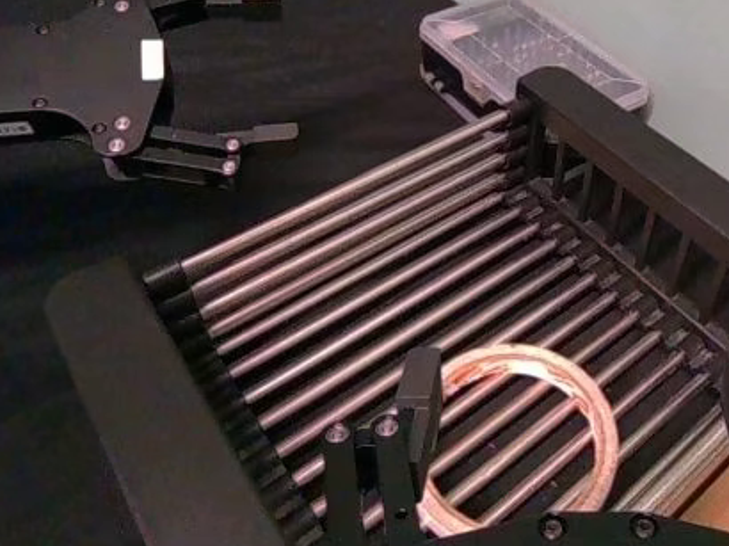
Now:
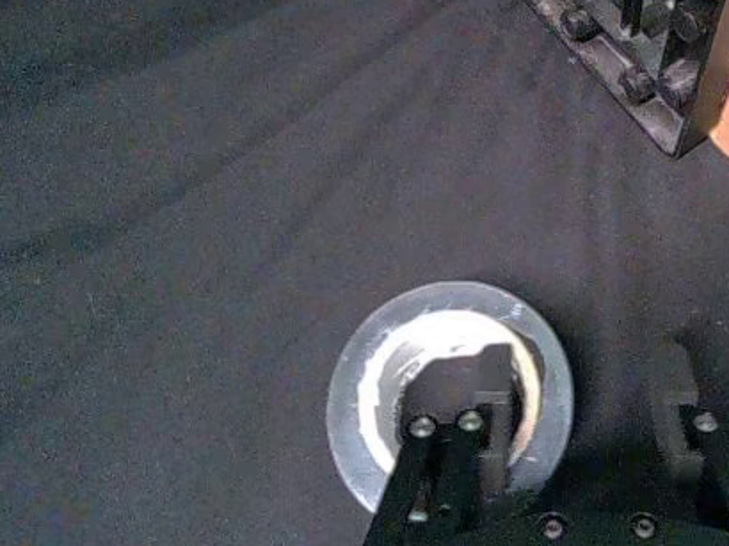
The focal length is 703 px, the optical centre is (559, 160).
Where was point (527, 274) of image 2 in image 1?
out of view
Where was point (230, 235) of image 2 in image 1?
out of view
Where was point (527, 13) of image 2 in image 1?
out of view
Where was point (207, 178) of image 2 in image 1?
out of view
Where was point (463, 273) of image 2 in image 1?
out of view
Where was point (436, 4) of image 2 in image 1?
out of view
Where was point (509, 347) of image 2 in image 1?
out of view
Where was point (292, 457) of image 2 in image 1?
out of view
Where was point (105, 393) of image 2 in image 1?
out of view
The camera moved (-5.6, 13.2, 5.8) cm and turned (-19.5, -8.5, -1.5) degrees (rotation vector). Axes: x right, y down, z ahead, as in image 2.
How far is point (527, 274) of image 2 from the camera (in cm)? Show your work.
Same point in image 1: out of view, so can't triangulate
Estimated depth ≈ 20.7 cm
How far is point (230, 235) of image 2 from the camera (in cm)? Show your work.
Same point in image 1: out of view, so can't triangulate
Estimated depth ≈ 21.5 cm
